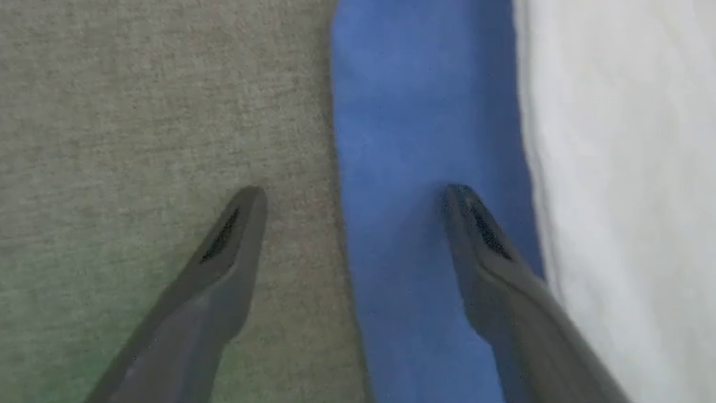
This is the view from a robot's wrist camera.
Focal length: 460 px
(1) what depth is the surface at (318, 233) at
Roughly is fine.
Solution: 10 cm.
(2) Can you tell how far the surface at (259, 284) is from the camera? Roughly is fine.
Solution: 9 cm.
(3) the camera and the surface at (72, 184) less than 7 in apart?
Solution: Yes.
